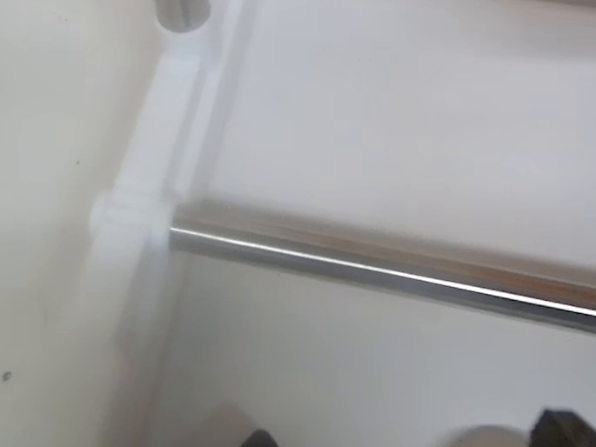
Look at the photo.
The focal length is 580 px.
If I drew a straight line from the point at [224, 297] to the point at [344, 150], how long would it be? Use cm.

8.5 cm

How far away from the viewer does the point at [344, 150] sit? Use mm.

275 mm

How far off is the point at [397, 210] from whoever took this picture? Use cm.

26.5 cm

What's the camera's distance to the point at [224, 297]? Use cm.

24.6 cm

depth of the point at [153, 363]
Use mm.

225 mm

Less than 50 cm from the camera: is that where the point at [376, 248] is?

Yep

